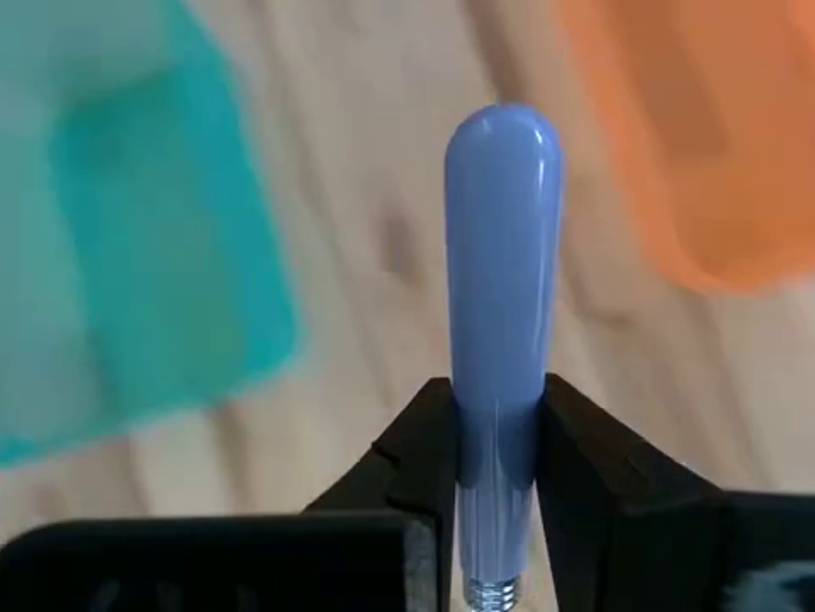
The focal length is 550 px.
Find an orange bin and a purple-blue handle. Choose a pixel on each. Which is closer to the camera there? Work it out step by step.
Orange bin: pixel (785, 104), depth ≈ 23.3 cm
Purple-blue handle: pixel (505, 155), depth ≈ 7.1 cm
Comparison: 7.1 < 23.3
Closer to the camera: purple-blue handle
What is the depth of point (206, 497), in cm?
26.0
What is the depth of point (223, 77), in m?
0.27
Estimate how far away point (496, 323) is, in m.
0.08
